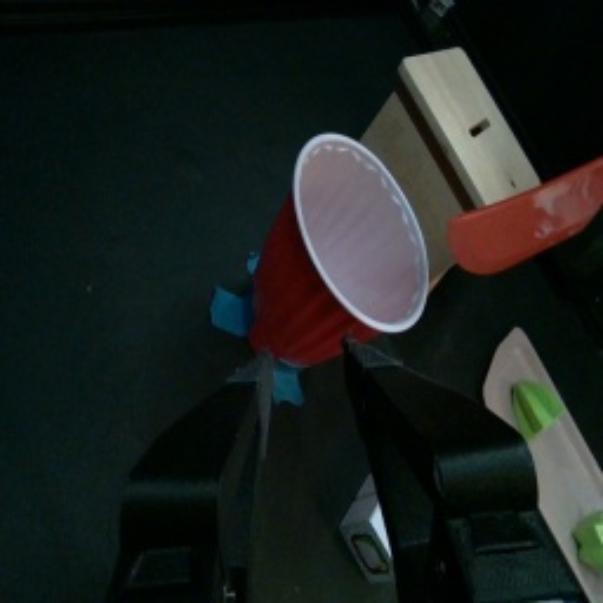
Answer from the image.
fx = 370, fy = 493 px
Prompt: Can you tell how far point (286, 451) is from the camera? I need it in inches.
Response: 11.6 in

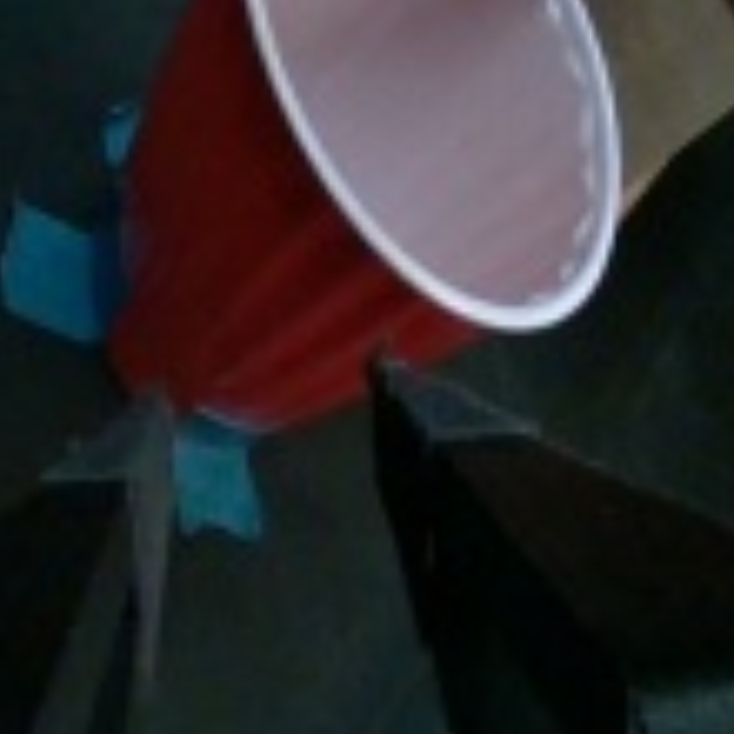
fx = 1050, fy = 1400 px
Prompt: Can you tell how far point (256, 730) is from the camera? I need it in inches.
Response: 11.8 in

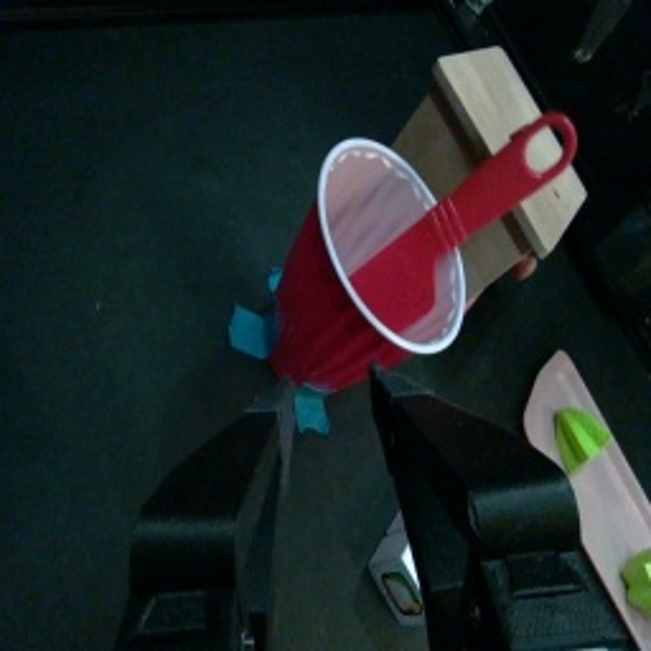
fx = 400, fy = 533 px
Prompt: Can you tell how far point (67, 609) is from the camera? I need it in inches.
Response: 8.1 in

